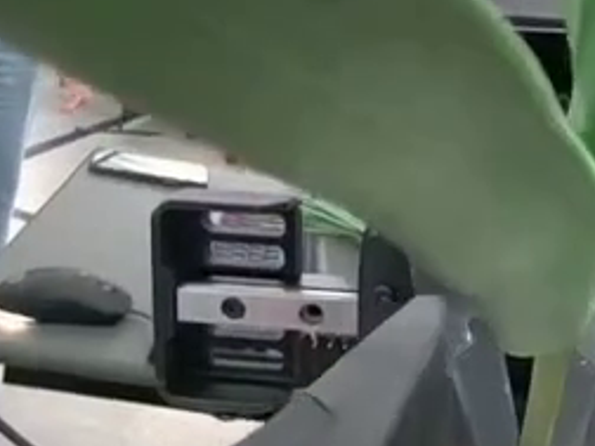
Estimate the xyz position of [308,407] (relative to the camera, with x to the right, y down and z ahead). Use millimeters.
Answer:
(1, 17, 74)

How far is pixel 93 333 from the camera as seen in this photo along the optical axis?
783 millimetres

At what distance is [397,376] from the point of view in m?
0.08

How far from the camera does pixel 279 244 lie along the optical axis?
0.659 feet

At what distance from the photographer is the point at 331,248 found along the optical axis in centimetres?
20.5

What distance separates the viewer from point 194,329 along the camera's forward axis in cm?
20.6

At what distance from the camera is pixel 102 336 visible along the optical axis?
78.1 centimetres

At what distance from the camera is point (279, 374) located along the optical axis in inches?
8.12

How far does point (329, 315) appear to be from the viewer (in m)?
0.20

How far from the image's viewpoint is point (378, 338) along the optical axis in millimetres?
89
